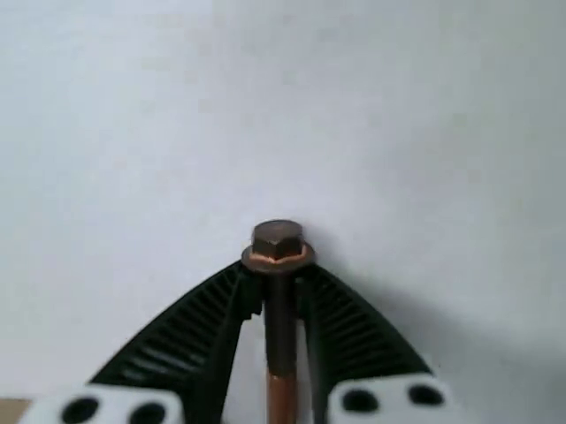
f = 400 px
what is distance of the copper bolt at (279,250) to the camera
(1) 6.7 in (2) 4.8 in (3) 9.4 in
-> 2
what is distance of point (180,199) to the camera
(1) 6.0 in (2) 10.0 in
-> 1
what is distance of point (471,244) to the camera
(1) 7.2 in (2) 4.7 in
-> 2
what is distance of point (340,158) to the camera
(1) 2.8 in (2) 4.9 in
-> 2
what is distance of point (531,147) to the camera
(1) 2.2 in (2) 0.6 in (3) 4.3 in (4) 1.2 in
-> 3
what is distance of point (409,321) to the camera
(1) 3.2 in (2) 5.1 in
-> 2
